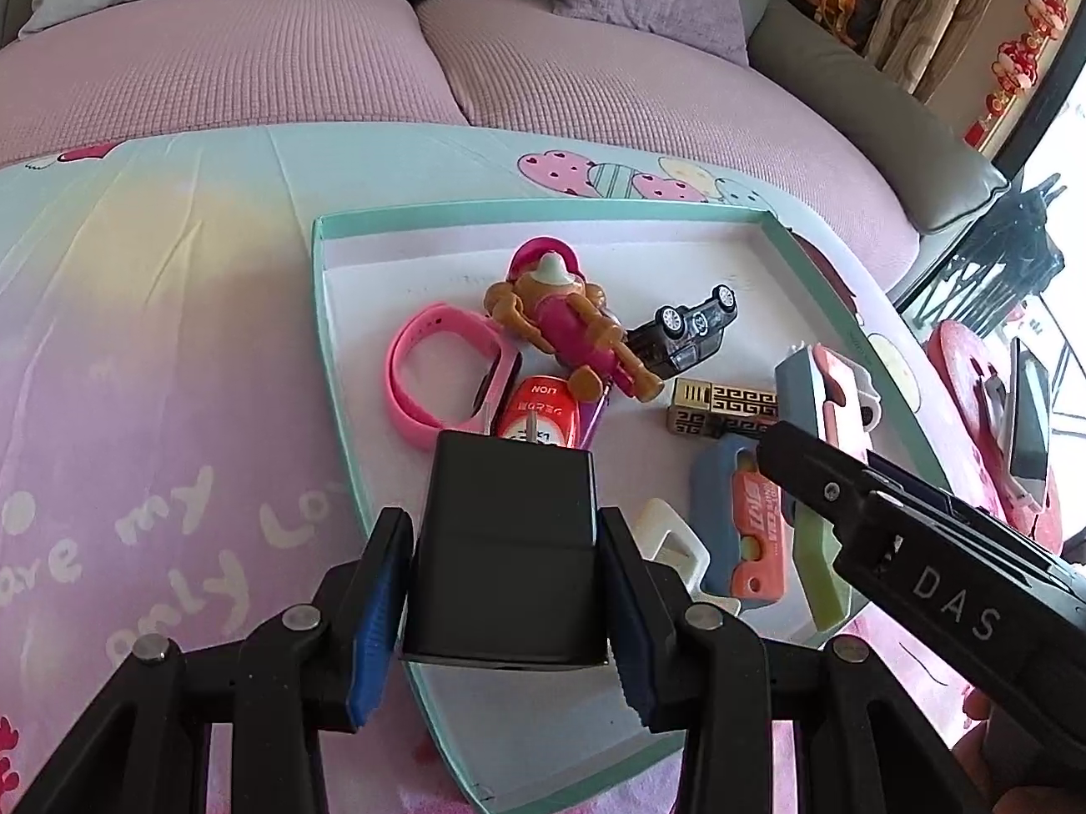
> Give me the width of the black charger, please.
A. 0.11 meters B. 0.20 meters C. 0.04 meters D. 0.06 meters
C. 0.04 meters
